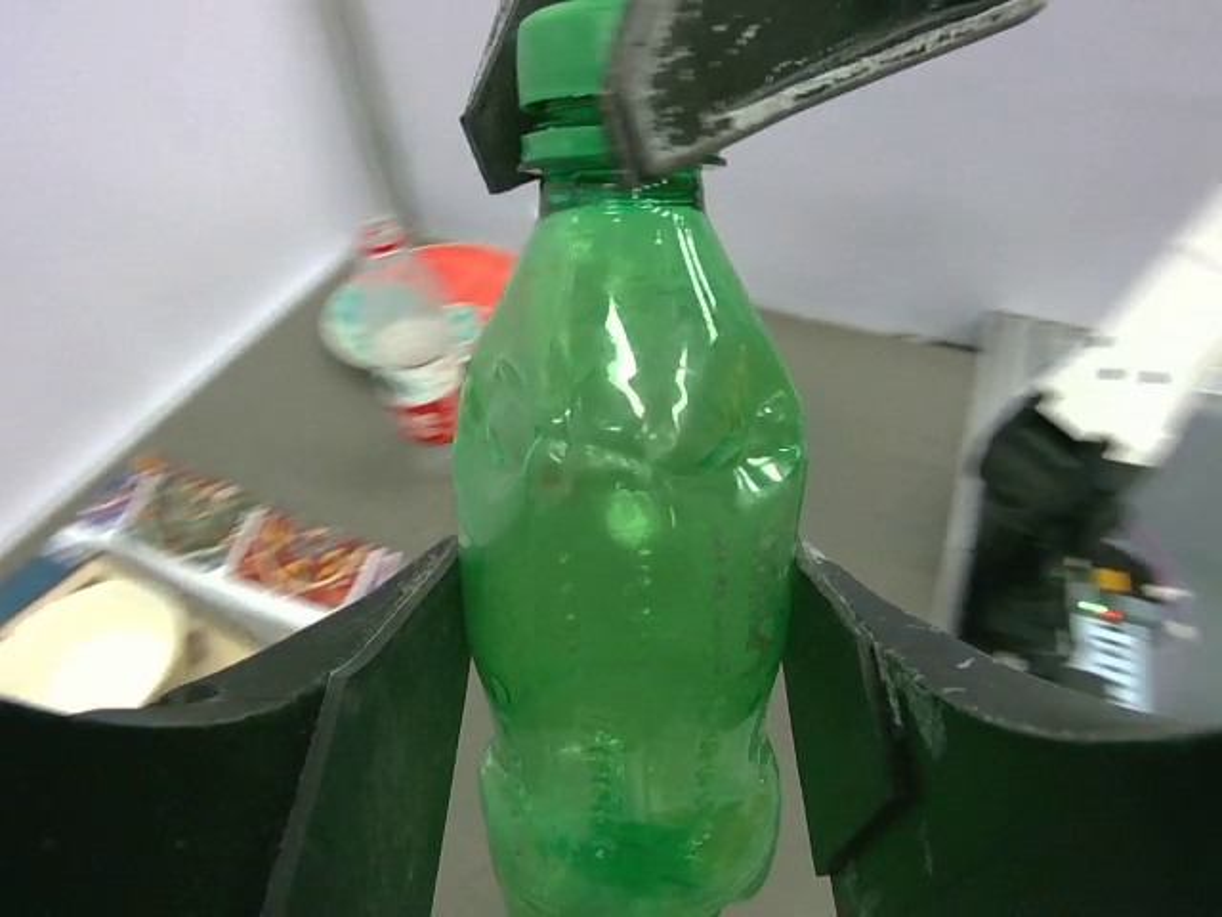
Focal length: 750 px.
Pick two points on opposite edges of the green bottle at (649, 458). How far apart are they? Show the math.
Physical size ≈ 5.7 cm
Endpoints: (453, 458), (804, 458)
Size in pixels = 804 − 453 = 351 px
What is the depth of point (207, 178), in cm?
72.8
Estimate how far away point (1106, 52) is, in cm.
56.1
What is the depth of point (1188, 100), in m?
0.562
